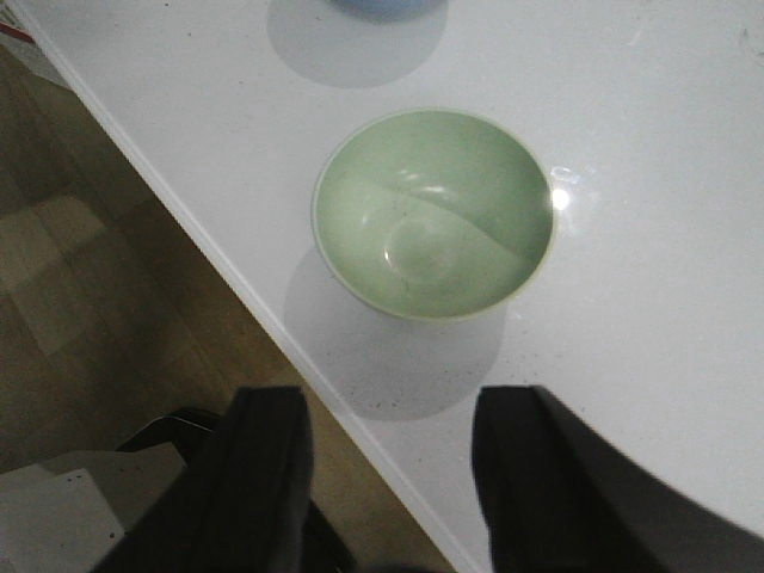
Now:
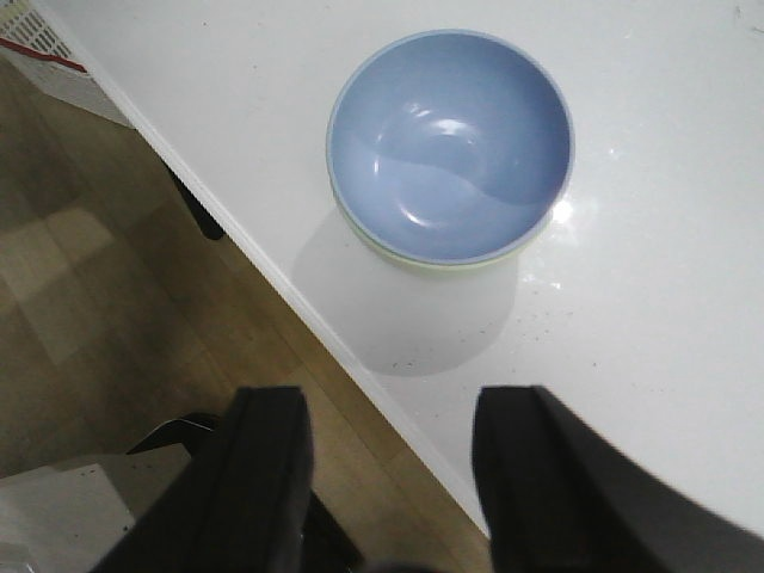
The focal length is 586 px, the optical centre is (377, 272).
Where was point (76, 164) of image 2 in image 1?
[68, 150]
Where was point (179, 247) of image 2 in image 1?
[172, 239]
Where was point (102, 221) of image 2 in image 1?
[93, 210]
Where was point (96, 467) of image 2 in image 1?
[82, 472]
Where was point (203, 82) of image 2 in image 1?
[190, 100]
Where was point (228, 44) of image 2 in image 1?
[216, 60]
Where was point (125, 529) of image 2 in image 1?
[113, 536]
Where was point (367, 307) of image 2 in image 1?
[352, 344]
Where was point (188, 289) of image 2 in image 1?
[180, 281]
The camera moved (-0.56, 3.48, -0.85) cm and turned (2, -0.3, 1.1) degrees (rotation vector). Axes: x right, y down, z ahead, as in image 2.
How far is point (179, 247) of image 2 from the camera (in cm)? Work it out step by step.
In image 1: (172, 239)
Lens distortion: small
Corrected for the turn = (172, 239) rotated by (-2, 0.3, -1.1) degrees = (175, 263)
Shift in y = 263 - 247 = 16 px
Pixels from centre = 263 - 272 = -9 px
Depth = (focal length * move down - pixels from centre * move ahead) / shift = (586 * 3.48 - (-9) * (-0.85)) / 16 = (2039.28 - 7.65) / 16 = 2031.63 / 16 = 127.0 cm
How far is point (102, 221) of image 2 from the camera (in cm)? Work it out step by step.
In image 1: (93, 210)
Lens distortion: small
Corrected for the turn = (93, 210) rotated by (-2, 0.3, -1.1) degrees = (97, 236)
Shift in y = 236 - 221 = 15 px
Pixels from centre = 236 - 272 = -36 px
Depth = (focal length * move down - pixels from centre * move ahead) / shift = (586 * 3.48 - (-36) * (-0.85)) / 15 = (2039.28 - 30.6) / 15 = 2008.68 / 15 = 133.9 cm
